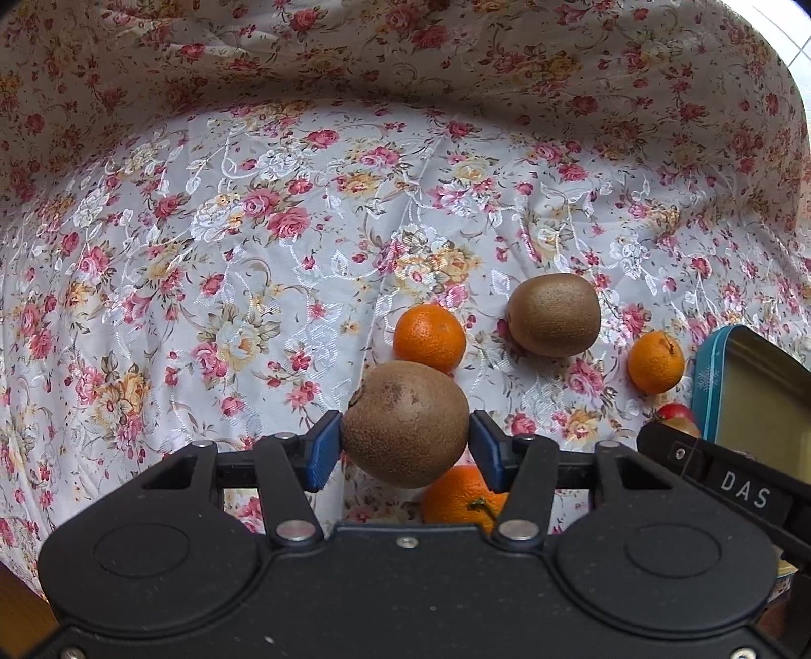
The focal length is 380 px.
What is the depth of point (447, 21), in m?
0.228
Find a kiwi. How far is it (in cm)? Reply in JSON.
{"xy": [404, 426], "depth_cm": 12.1}
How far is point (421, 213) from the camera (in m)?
0.256
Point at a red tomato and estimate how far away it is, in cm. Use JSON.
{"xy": [671, 410], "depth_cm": 20.5}
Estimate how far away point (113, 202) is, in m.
0.237
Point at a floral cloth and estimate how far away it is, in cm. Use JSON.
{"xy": [234, 188], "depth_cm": 24.9}
